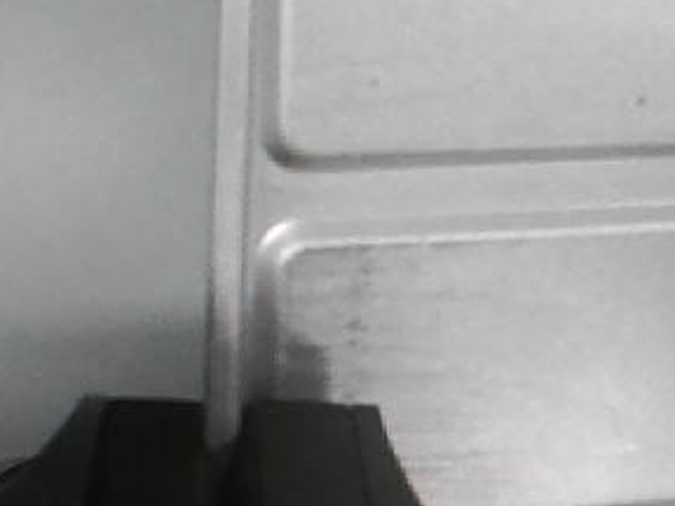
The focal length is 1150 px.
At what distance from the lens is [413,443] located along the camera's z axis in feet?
0.475

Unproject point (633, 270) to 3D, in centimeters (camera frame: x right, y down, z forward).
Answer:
(3.7, 0.2, 15.1)

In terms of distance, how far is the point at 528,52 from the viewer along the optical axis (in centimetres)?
13.9

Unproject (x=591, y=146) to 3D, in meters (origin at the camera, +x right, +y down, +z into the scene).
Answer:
(0.031, -0.013, 0.144)

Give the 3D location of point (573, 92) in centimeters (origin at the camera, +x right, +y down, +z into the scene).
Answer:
(2.8, -1.9, 14.2)

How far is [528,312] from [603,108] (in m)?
0.027

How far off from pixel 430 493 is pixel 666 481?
0.034 meters

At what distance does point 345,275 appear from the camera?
13.6 cm

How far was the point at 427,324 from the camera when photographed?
143mm

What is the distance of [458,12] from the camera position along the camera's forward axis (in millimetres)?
135

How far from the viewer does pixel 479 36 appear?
136 millimetres

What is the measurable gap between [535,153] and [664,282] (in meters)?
0.026

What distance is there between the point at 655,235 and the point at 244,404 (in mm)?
61

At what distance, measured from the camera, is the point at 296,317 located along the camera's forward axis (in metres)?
0.135

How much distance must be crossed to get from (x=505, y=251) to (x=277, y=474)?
0.056m

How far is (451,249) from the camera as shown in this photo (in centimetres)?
14.2

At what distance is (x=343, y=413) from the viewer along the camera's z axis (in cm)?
11.2
